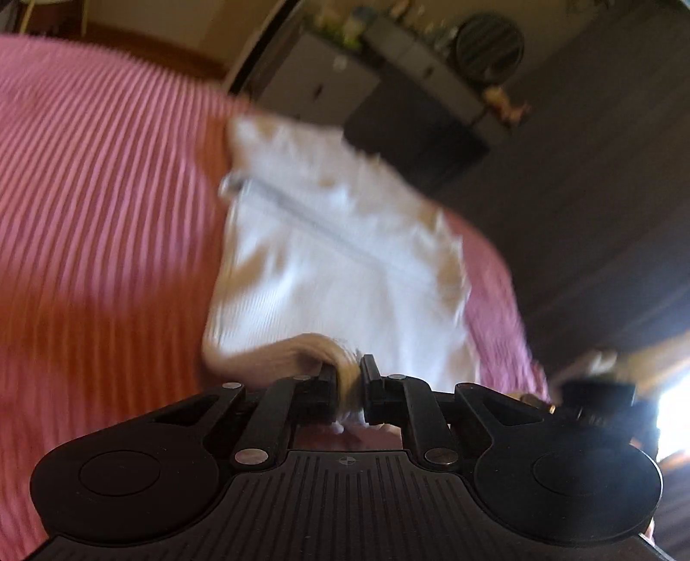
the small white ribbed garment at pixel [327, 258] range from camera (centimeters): 37
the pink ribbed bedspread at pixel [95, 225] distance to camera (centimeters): 20
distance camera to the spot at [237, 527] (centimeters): 4
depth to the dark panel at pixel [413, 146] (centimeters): 191
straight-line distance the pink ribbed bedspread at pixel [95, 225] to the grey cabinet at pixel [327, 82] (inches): 49
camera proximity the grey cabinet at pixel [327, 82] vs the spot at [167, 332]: spot at [167, 332]
